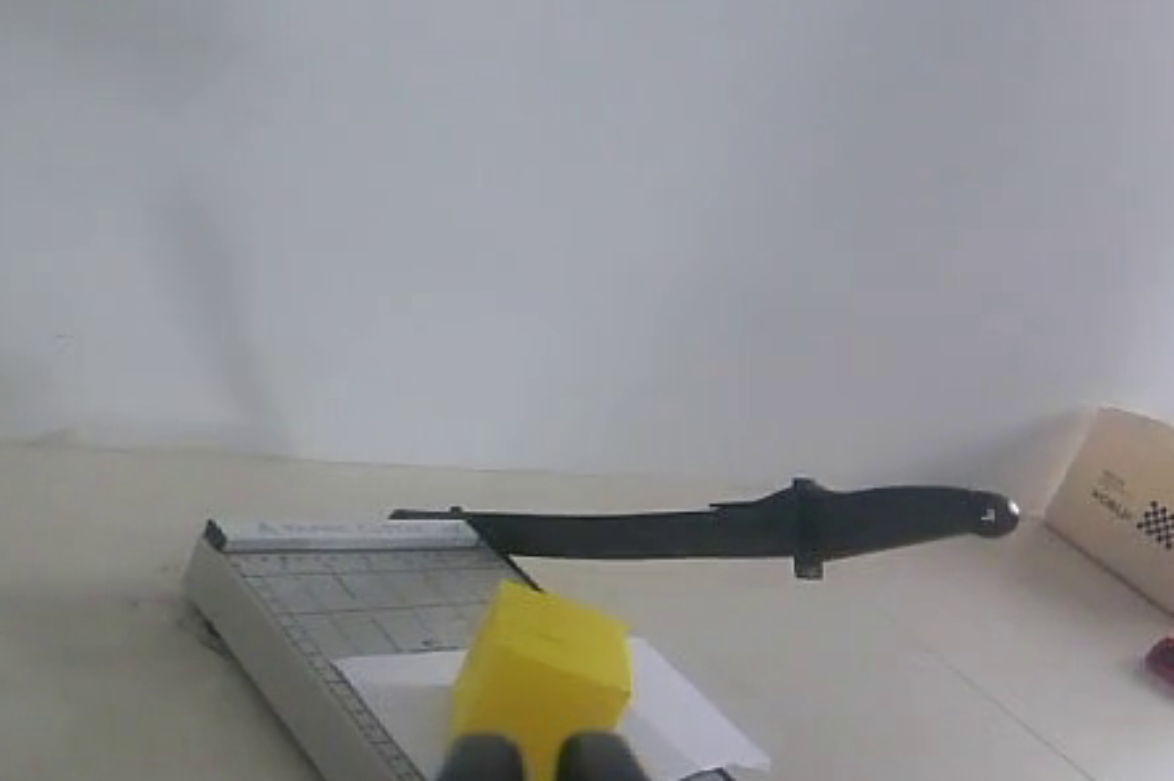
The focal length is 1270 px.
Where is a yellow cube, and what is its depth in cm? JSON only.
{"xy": [544, 679], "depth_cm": 52.0}
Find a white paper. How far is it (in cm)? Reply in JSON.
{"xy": [679, 734], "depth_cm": 62.7}
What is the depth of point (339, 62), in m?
0.668
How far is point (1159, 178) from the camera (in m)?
1.220
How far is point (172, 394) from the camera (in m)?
0.733
